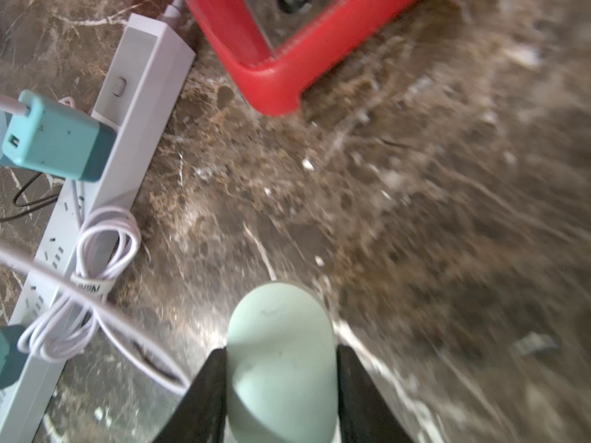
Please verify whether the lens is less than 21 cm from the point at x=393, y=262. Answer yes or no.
Yes.
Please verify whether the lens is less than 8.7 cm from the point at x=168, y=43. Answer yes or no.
No.
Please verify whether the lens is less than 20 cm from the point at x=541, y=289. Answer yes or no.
Yes.
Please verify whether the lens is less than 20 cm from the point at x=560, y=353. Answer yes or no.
Yes.
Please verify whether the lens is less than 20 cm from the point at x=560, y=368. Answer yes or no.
Yes.
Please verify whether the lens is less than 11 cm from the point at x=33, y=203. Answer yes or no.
No.
